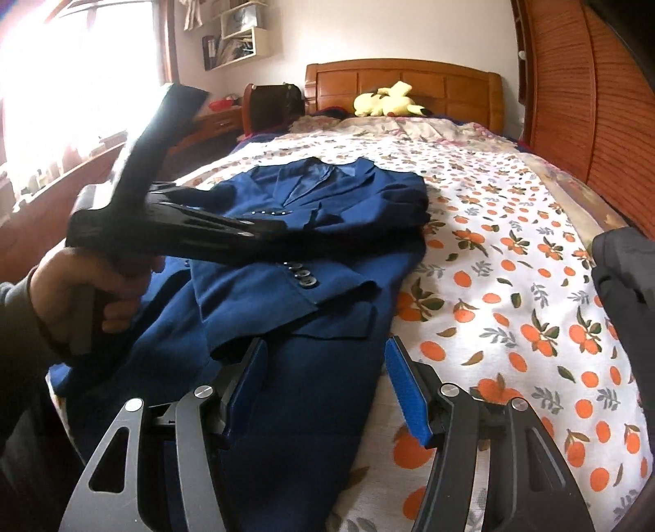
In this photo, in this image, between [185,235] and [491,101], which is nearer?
[185,235]

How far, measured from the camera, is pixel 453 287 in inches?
9.30

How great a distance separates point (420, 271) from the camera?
0.832 ft

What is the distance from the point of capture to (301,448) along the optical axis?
0.360 feet

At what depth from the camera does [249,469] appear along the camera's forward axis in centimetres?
10.1

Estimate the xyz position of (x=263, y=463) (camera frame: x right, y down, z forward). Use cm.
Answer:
(-3.4, 9.8, 10.4)

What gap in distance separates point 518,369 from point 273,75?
2451mm

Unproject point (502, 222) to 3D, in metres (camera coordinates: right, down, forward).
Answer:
(0.287, -0.091, 0.333)

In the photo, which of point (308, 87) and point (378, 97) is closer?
point (378, 97)

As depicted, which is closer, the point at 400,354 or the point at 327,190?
the point at 400,354

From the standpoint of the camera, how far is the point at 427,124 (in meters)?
1.157

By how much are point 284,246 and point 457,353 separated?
0.624 ft

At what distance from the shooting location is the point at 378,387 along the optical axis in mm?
136

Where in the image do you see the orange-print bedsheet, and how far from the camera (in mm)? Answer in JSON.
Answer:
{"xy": [512, 287], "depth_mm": 223}

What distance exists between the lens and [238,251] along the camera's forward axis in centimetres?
15.0

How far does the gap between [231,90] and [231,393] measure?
267.2 cm

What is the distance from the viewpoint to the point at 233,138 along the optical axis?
1.605m

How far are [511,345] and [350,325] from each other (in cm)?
13.9
